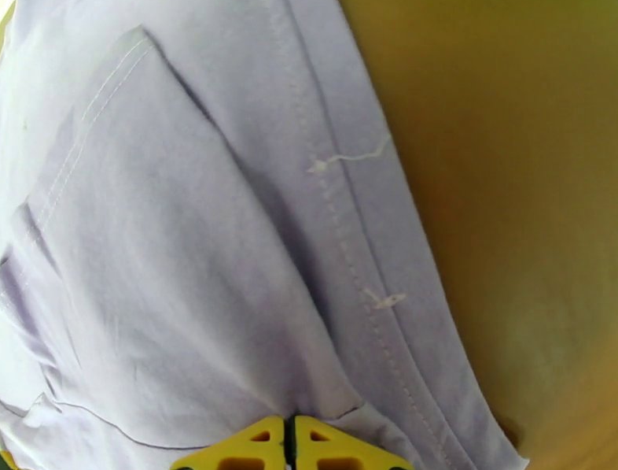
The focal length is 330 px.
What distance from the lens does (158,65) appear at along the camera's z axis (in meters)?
0.087

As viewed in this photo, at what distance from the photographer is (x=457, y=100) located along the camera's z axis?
0.070 m

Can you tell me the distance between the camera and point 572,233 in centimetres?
6.3

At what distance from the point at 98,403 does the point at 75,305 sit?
48 millimetres

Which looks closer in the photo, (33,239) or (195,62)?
(195,62)

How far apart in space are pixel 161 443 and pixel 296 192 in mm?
111

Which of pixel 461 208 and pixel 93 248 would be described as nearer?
pixel 461 208

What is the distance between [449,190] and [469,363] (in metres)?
0.046

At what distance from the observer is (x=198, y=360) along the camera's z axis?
93mm

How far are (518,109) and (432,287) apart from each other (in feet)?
0.169

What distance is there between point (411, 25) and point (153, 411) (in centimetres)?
15.2

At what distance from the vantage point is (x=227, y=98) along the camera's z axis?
3.31 inches

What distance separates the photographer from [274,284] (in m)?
0.086

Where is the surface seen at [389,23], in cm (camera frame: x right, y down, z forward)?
(2.2, -5.7, 7.2)

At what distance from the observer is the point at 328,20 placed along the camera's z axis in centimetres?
7.7

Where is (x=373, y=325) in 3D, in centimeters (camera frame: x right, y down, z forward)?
(1.6, 2.3, 8.2)

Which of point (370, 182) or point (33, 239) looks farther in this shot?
point (33, 239)

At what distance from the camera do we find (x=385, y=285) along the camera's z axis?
0.265ft

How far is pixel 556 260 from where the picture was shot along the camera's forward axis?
0.217 feet

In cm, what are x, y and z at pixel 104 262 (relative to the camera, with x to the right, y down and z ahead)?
(-7.0, 0.9, 9.8)

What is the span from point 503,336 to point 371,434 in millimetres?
47
